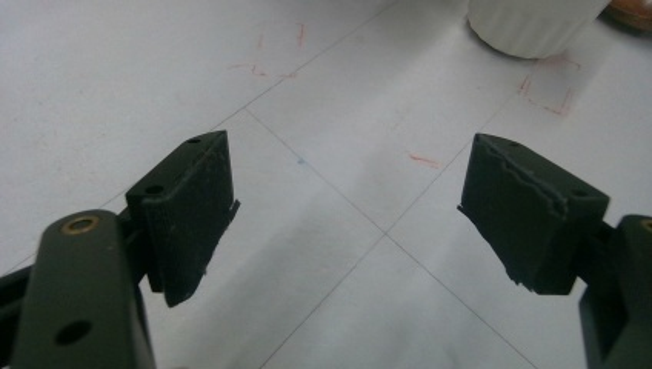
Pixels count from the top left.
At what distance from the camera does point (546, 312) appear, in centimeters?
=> 12.9 cm.
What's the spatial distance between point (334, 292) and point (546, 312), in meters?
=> My estimate is 0.083 m.
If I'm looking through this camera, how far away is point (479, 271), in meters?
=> It's 0.136 m away.
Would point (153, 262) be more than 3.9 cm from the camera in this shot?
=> yes
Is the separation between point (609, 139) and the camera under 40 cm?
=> yes
